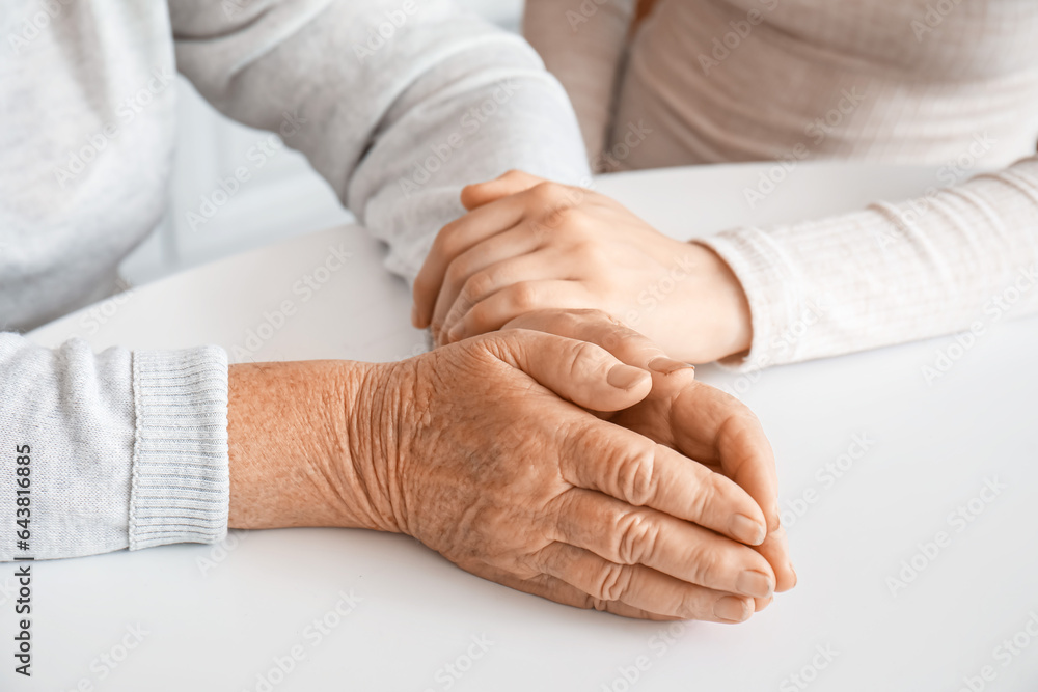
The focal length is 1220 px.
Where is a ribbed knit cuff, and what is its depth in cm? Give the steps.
Location: (180, 448)
Endpoints: (175, 542), (184, 351)
Span in the image = √((184 - 175)² + (542 - 351)²) = 191 px
True span ≈ 8.0 cm
Distance from the camera = focal length · true span / span in the image = 1220 · 8.0 / 191 = 51.1 cm
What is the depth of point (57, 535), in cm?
50.4
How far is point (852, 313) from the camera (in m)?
0.623
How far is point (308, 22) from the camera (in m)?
0.732
